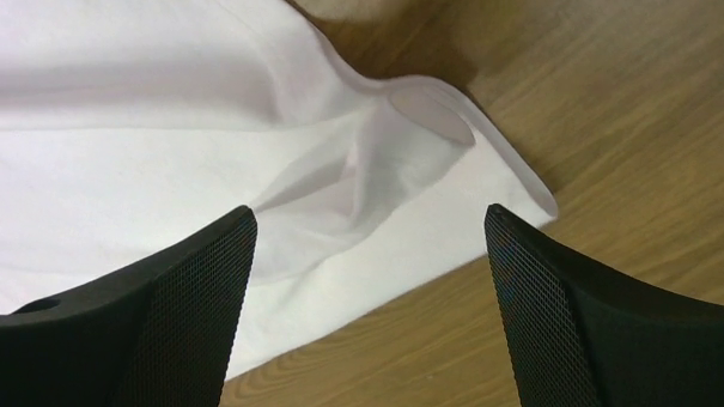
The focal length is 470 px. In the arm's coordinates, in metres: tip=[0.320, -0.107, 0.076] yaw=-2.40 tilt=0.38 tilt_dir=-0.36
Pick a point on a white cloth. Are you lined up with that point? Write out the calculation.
White cloth: at (171, 97)
Going straight down, the gripper lands at: (380, 177)
Error right in the image ≈ -0.103 m
Error up in the image ≈ 0.008 m
Image right, in the arm's axes = (cos(yaw), sin(yaw)) = (cos(-2.40), sin(-2.40)) = (-0.737, -0.675)
Image up, in the arm's axes = (-sin(yaw), cos(yaw)) = (0.675, -0.737)
Move = error right × image right + error up × image up = -0.103 × (-0.737, -0.675) + 0.008 × (0.675, -0.737) = (0.081, 0.064) m
Goal = tip + move = (0.320, -0.107) + (0.081, 0.064) = (0.401, -0.043) m
Distance to move = √(0.081² + 0.064²) = 0.103 m
Lined up (within 0.02 m)? 0.103 ≥ 0.02, so no
